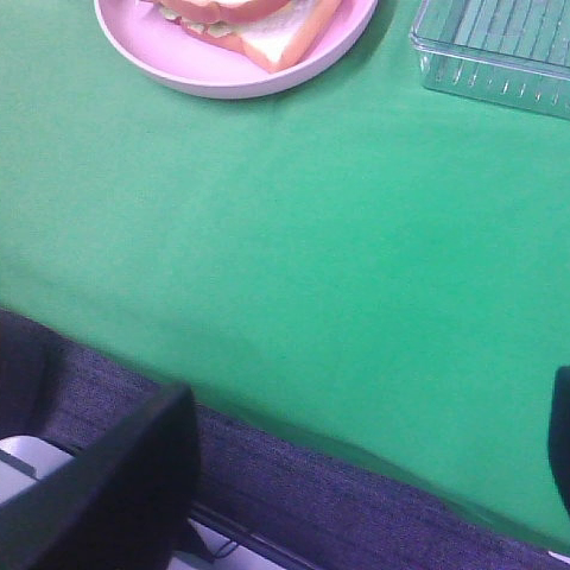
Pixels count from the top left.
Which way is the plate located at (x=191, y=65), left or right of the gripper jaws? Reply in plain English.
=> With respect to the fingers, the plate is located on the left.
Along the approach direction, how far must the gripper still advance to reach the plate? Reply in plain English.
=> To be level with the plate, the gripper must still advance 13.8 inches.
